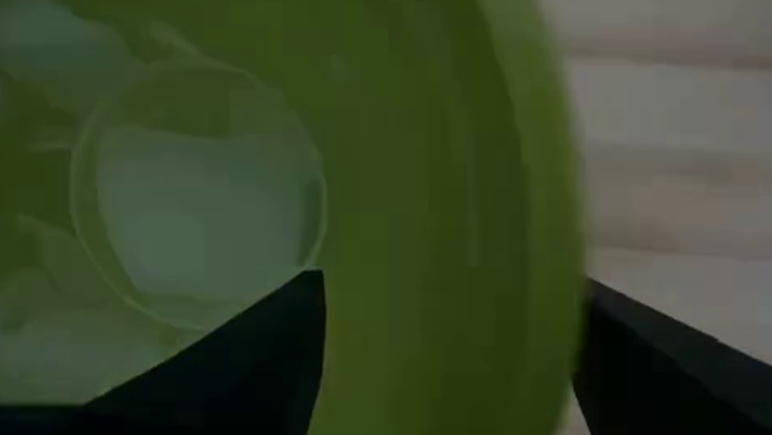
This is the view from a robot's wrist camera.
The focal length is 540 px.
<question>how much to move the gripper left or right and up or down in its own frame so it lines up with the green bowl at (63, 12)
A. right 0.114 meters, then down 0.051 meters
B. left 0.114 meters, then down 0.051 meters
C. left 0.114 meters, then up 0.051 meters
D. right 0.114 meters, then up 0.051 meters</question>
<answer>C</answer>
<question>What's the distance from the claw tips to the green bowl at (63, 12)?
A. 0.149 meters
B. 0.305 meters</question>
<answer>A</answer>
